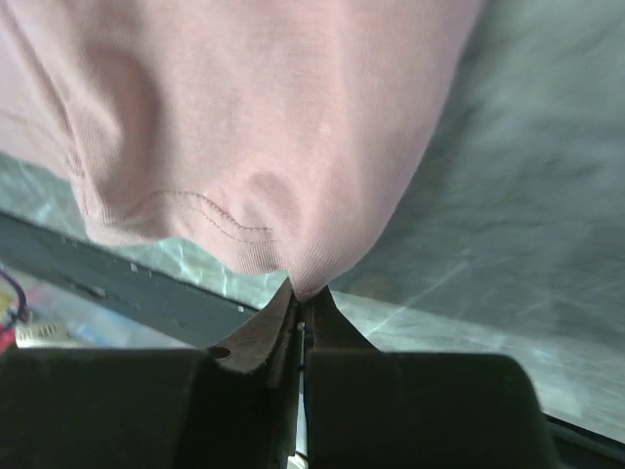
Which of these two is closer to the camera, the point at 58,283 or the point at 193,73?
the point at 193,73

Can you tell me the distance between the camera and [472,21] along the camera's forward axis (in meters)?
0.061

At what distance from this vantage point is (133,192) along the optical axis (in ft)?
0.444

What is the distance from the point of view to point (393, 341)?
164mm

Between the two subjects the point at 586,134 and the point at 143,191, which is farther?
the point at 143,191

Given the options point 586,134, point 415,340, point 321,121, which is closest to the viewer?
point 586,134

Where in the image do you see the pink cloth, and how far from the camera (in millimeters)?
(254, 138), 102 millimeters

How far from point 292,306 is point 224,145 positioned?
5.0 centimetres

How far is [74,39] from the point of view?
98mm

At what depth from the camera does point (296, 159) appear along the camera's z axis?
9.9 centimetres

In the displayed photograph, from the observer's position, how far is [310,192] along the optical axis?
10.2 centimetres

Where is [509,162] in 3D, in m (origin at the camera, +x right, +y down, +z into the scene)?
(0.038, -0.014, 0.077)

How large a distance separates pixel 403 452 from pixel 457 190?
0.070 metres

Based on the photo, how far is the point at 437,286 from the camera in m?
0.120

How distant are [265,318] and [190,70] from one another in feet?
0.212

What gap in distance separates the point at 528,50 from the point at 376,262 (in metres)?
0.076

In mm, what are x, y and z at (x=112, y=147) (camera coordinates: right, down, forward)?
(-65, -27, 119)

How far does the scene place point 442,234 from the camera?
0.333ft
